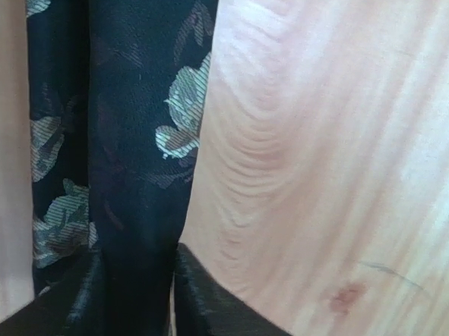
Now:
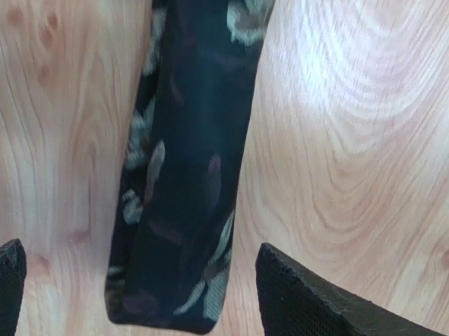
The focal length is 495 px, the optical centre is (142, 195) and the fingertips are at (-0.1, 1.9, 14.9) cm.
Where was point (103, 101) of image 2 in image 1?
out of view
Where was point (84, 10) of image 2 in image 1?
out of view
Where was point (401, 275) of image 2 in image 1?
[294, 321]
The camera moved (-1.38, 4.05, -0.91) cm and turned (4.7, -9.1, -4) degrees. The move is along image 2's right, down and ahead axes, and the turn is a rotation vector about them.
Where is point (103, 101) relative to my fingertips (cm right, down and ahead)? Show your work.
In image 1: out of view, so can't triangulate
Estimated depth ≈ 15.9 cm
Right of the camera = (x − centre x) × depth ÷ focal length = (103 − 142) × 15.9 ÷ 495 = -1.3 cm
Down from the camera = (y − centre y) × depth ÷ focal length = (101 − 195) × 15.9 ÷ 495 = -3.0 cm
From the fingertips = (right, down, depth) − fingertips = (-1.3, -3.0, 15.9) − (-0.1, 1.9, 14.9) = (-1.2, -4.9, 1.0) cm
Would closing now pinch that exact spot? no
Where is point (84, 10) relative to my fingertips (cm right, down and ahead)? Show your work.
In image 1: out of view, so can't triangulate
Estimated depth ≈ 14.6 cm
Right of the camera = (x − centre x) × depth ÷ focal length = (84 − 142) × 14.6 ÷ 495 = -1.7 cm
Down from the camera = (y − centre y) × depth ÷ focal length = (10 − 195) × 14.6 ÷ 495 = -5.5 cm
From the fingertips = (right, down, depth) − fingertips = (-1.7, -5.5, 14.6) − (-0.1, 1.9, 14.9) = (-1.6, -7.4, -0.3) cm
Would closing now pinch that exact spot? no
